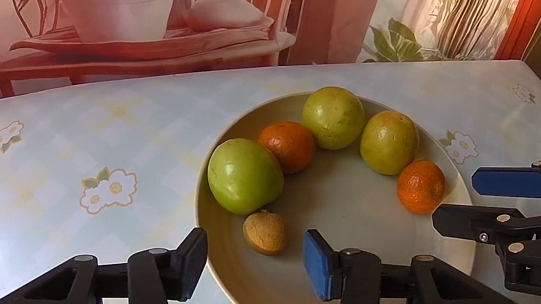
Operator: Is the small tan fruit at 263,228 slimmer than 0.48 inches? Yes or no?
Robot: No.
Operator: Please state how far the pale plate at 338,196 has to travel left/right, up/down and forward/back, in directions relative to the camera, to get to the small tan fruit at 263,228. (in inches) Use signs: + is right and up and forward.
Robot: -2.2, -0.5, -1.6
